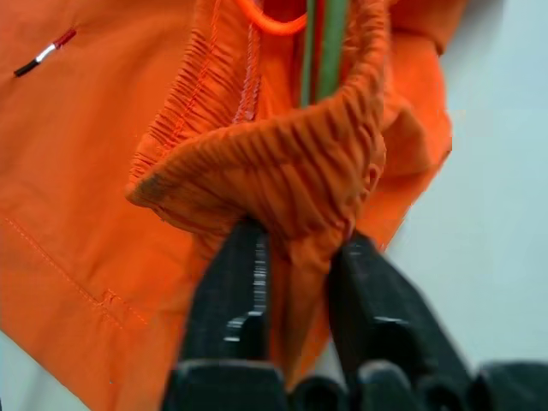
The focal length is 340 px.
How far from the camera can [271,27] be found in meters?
0.111

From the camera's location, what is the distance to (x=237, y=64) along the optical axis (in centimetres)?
11.9

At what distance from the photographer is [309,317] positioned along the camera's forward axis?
0.079 metres

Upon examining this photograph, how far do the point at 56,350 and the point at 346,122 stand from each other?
0.171m

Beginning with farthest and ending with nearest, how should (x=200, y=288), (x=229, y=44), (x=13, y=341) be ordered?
(x=13, y=341) > (x=229, y=44) > (x=200, y=288)

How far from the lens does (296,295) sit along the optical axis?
0.251 ft

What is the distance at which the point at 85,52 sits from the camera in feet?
0.631

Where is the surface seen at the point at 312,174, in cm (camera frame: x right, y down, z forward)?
(0.9, -0.6, 6.8)

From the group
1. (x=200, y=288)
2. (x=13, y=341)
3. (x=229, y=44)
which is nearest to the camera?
(x=200, y=288)

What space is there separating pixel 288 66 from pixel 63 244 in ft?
0.458

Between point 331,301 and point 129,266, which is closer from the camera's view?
point 331,301

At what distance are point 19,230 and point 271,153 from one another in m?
0.166

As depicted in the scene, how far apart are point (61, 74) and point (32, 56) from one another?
2.0cm

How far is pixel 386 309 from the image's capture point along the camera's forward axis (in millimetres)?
61

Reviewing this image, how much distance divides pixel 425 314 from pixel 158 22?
20.3cm

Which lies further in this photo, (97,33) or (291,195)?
(97,33)

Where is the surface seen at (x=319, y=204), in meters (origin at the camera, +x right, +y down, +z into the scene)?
(0.011, 0.000, 0.071)

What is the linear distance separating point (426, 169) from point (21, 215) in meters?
0.191

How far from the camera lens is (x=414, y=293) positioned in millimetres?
65

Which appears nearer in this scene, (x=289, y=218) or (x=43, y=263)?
(x=289, y=218)

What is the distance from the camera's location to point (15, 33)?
7.66 inches

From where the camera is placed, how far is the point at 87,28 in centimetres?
19.4

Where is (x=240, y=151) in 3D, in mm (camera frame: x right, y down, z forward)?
(-6, -11, 70)
